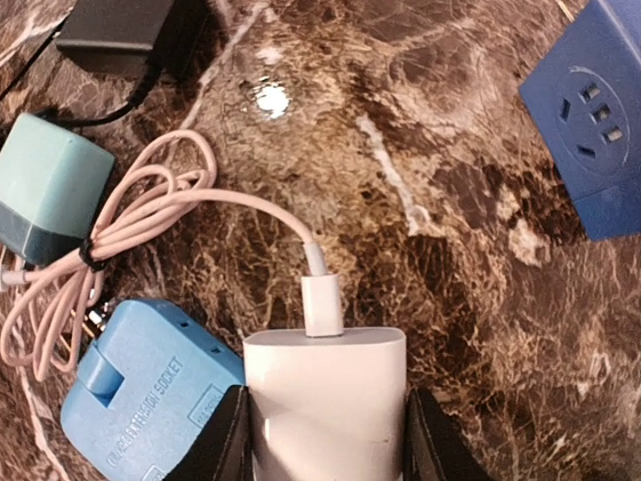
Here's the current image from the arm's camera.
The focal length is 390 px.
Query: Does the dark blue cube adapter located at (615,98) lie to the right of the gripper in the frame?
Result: yes
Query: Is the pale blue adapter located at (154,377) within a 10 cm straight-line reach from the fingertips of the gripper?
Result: yes
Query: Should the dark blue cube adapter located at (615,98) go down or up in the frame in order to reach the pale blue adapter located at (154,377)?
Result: down
